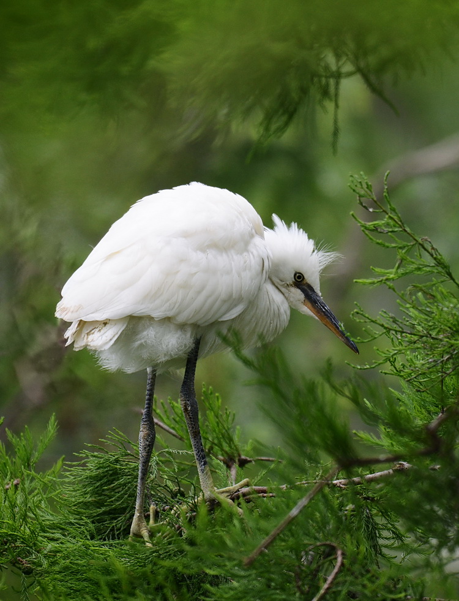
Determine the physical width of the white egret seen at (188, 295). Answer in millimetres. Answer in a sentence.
The white egret seen at (188, 295) has a width of 200 mm.

